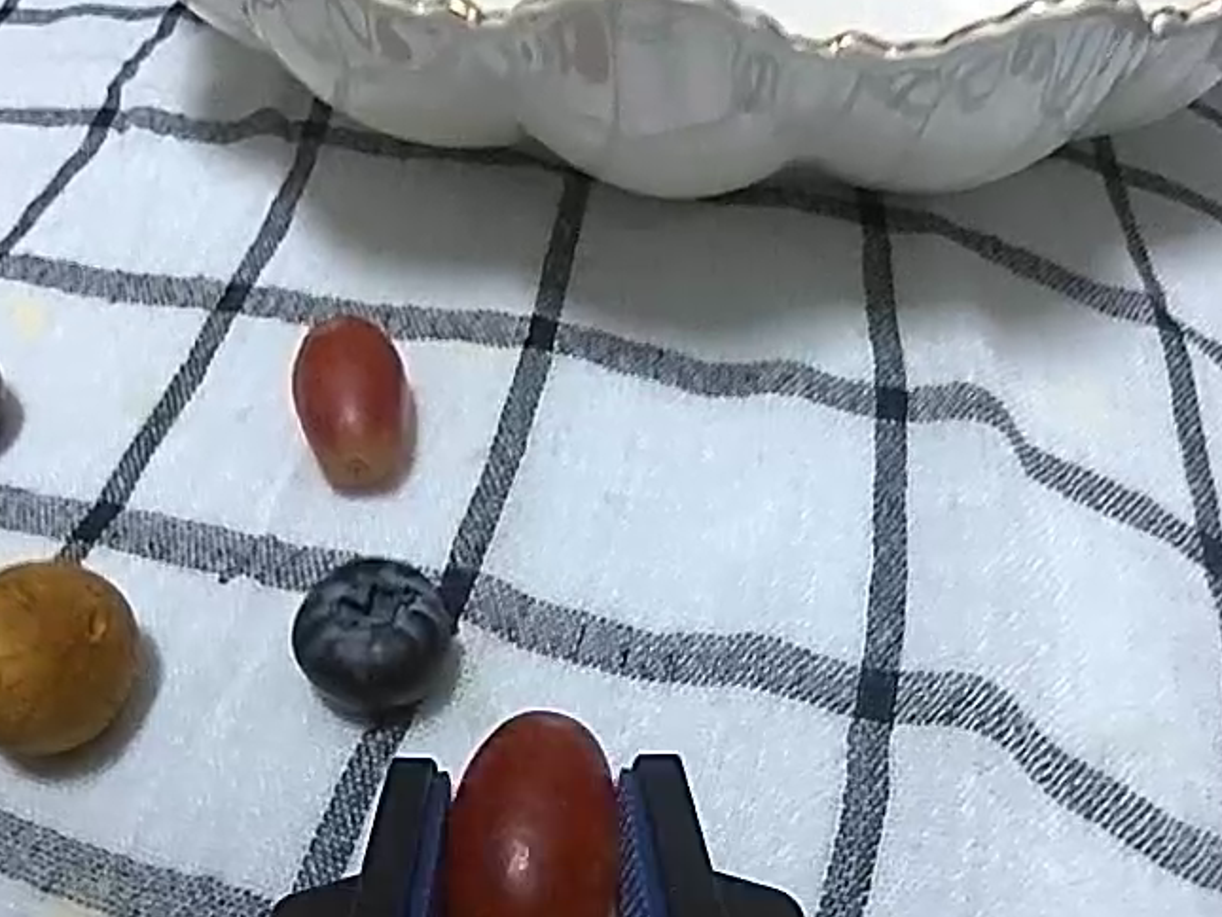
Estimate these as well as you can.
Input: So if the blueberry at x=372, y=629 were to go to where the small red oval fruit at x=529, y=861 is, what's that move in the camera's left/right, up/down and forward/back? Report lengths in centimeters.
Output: 2.0cm right; 1.9cm down; 3.6cm back
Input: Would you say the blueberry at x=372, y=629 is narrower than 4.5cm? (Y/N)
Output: Y
